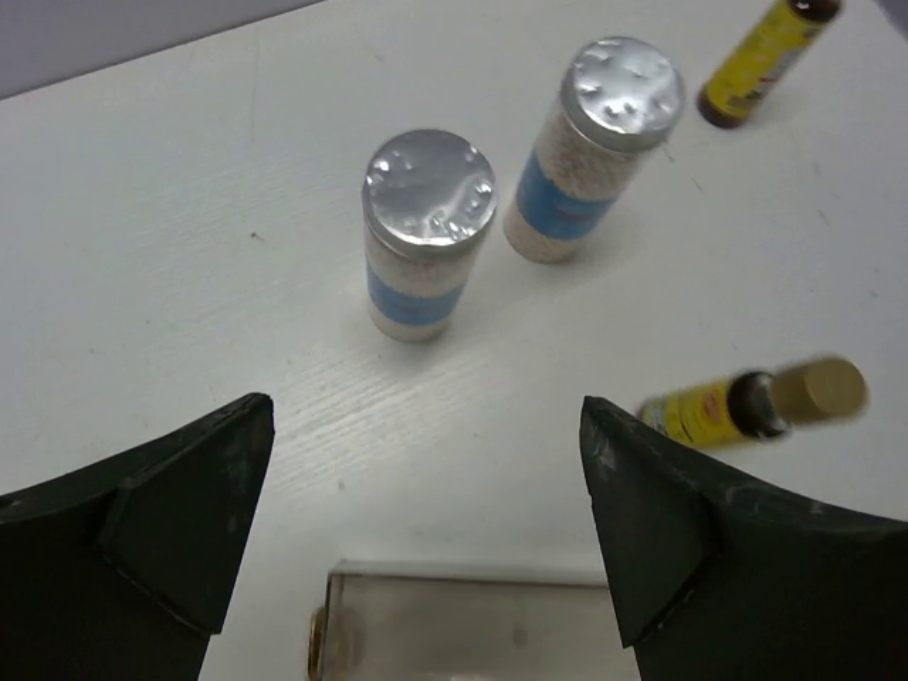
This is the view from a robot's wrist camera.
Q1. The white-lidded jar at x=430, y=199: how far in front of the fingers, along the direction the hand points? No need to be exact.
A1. Approximately 12 centimetres.

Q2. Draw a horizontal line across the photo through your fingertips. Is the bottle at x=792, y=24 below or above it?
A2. Above.

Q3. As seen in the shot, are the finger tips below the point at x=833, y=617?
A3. No.

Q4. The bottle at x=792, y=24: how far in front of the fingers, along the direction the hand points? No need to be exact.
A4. Approximately 31 centimetres.

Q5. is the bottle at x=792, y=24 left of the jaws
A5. No.

